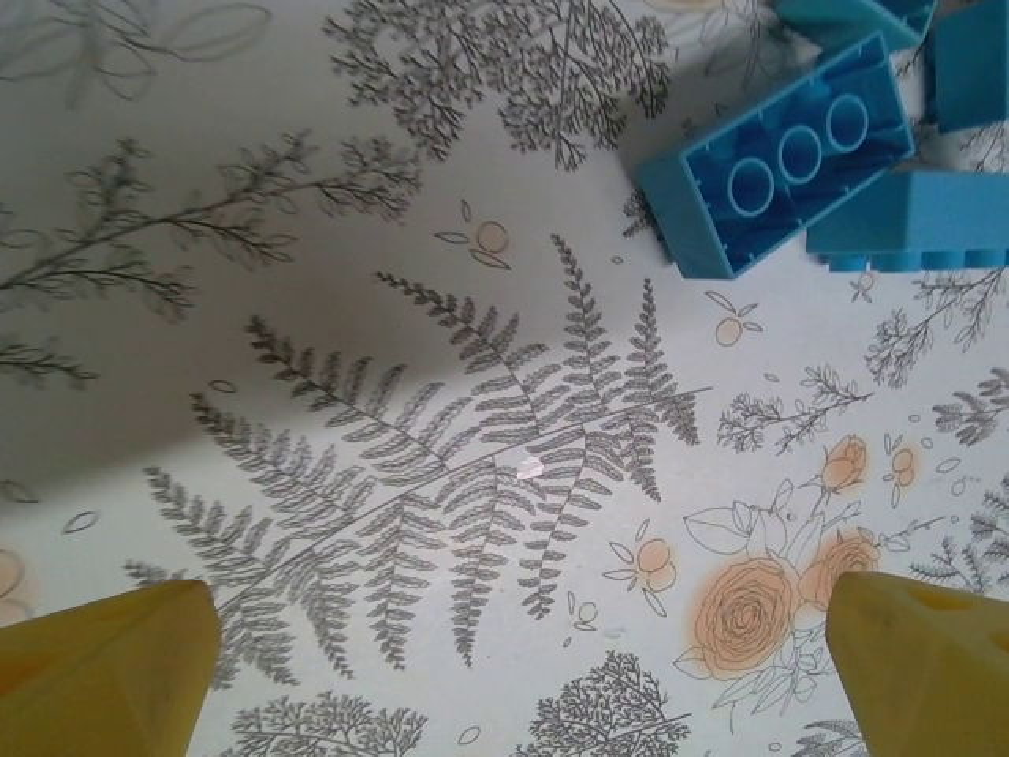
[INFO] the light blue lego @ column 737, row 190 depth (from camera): 146mm
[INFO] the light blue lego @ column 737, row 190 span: 66mm
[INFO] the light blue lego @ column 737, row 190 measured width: 31mm
